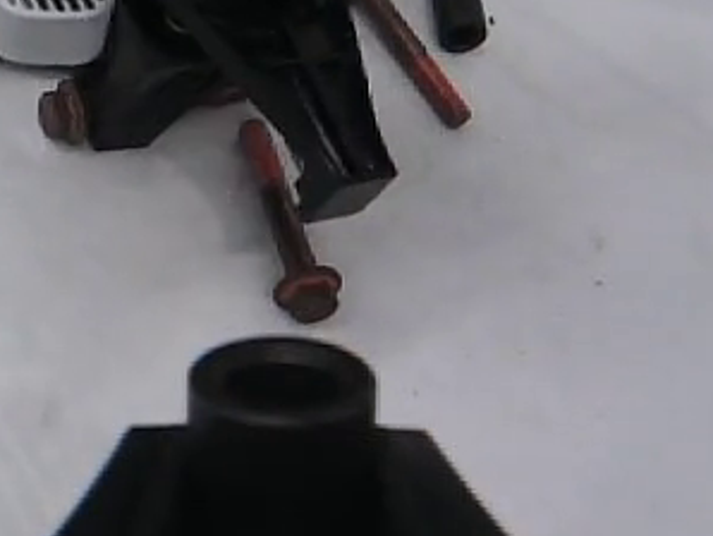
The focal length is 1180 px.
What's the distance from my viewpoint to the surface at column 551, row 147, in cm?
41.8 centimeters
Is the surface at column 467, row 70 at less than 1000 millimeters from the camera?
yes
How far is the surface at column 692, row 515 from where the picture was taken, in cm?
35.0 centimeters
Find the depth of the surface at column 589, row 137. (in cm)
42.7 centimeters
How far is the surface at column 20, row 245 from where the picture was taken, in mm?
331 millimeters
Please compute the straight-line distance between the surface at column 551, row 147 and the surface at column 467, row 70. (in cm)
4.2 centimeters
